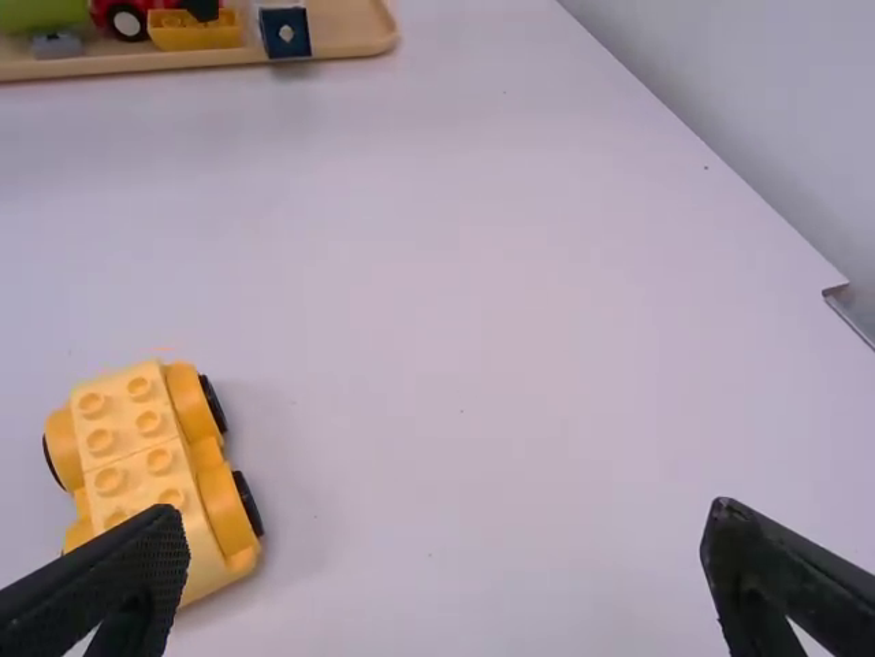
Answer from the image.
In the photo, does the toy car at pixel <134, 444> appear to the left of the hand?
yes
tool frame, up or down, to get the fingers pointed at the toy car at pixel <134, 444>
down
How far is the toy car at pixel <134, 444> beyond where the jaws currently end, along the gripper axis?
8.0 centimeters
